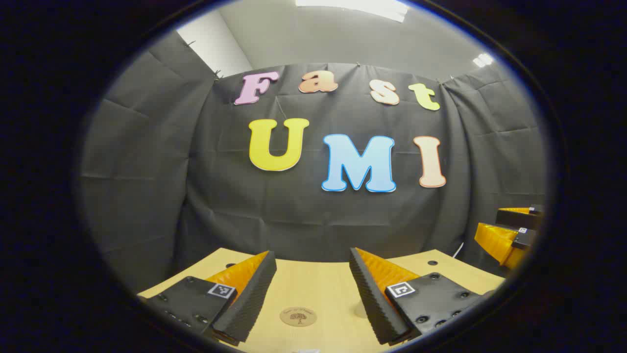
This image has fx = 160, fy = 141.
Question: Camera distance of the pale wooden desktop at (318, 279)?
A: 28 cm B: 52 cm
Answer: B

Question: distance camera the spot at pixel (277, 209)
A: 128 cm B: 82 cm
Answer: B

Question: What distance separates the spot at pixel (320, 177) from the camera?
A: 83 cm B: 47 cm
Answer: A

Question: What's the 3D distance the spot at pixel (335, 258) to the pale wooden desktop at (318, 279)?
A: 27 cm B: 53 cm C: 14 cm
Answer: A

